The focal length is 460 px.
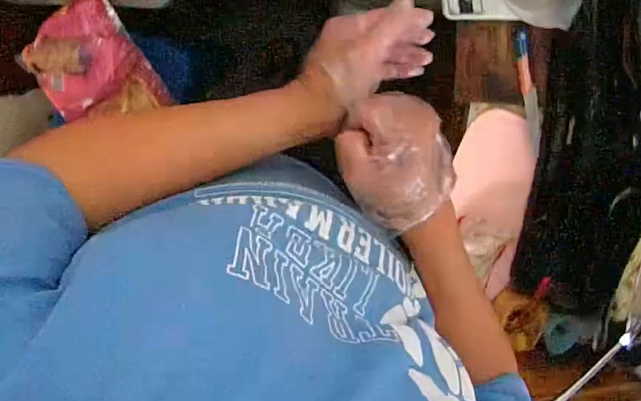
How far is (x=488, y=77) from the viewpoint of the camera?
26.70 inches

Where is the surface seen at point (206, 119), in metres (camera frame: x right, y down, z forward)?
(-0.093, -0.066, 0.365)

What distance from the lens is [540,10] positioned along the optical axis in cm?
60.7

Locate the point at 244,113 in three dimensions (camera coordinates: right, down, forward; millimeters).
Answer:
(-63, -72, 373)

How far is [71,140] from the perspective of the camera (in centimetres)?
32.9

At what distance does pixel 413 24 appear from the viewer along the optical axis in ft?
1.309

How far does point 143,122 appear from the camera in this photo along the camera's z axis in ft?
1.140

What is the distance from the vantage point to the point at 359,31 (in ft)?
1.186

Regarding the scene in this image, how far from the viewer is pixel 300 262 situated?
0.307 m

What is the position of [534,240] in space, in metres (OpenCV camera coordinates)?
(0.375, 0.077, 0.736)

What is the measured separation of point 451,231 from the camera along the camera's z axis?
40.2cm

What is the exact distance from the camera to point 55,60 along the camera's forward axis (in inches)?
30.05
